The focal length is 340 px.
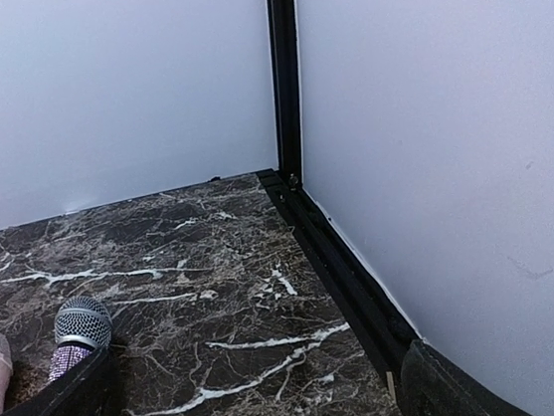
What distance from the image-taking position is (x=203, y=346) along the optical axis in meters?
0.26

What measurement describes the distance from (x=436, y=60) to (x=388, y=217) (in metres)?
0.16

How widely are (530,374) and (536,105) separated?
16.8 centimetres

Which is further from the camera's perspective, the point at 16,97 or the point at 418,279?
the point at 16,97

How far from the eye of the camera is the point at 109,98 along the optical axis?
1.348ft

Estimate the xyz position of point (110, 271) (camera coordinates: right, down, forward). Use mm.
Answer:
(-179, 70, 335)

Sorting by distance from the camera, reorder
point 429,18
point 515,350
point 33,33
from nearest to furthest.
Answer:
point 515,350
point 429,18
point 33,33

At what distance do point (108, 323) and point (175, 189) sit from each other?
29.6 centimetres

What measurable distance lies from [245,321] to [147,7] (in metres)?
0.39

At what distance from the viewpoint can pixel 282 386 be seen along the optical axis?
225mm

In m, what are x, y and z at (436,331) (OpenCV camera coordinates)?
(0.142, 0.110, 0.268)

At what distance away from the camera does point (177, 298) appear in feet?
0.99

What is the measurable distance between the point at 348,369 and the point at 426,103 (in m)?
0.21

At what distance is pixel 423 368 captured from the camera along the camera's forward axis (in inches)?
3.41

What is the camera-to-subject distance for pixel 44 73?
0.36 meters

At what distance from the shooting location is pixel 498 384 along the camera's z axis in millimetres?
193

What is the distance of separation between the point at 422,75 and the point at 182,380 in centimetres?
29.4

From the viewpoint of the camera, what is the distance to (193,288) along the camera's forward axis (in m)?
0.31

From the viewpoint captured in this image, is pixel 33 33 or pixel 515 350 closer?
pixel 515 350

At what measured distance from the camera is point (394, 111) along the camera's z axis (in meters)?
0.28

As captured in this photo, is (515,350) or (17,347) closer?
(515,350)

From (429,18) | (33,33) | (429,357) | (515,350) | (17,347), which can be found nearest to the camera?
(429,357)

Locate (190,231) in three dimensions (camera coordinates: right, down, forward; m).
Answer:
(-0.101, 0.028, 0.389)
